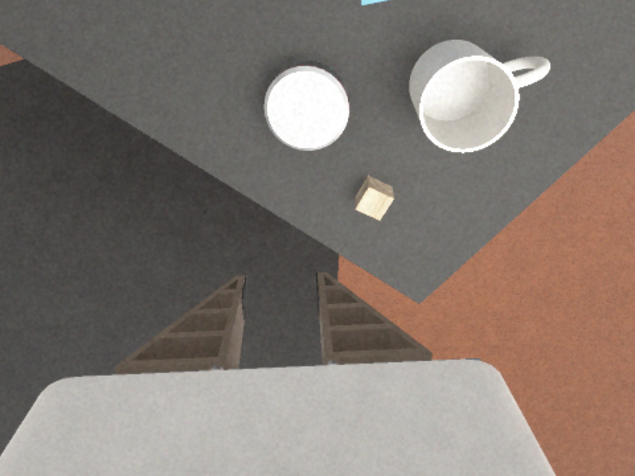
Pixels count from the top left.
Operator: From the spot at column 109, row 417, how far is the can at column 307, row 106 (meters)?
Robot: 0.369 m
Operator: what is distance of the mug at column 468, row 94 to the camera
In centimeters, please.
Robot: 44.9 cm
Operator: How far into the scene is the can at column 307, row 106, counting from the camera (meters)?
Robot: 0.436 m
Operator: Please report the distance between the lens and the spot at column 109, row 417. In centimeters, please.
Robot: 11.3 cm
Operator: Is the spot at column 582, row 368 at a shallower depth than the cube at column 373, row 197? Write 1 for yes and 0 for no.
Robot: 0
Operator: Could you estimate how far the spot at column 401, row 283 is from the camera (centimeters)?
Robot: 58.8 cm
